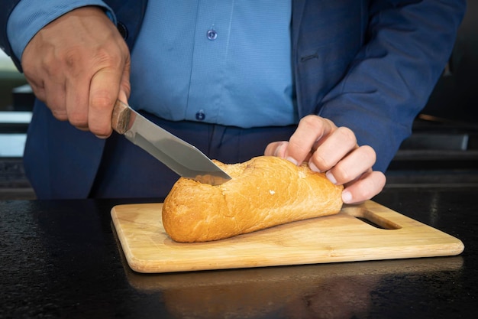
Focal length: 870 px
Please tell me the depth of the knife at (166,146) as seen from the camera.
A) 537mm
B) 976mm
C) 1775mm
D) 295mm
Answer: B) 976mm
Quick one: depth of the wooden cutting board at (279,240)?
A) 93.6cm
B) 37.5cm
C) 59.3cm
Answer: A) 93.6cm
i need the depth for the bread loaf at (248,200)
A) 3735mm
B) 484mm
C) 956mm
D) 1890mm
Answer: C) 956mm
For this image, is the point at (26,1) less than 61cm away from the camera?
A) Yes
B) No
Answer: B) No
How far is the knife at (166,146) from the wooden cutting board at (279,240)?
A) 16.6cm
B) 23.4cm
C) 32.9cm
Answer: A) 16.6cm
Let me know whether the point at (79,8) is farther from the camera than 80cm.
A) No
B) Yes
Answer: B) Yes
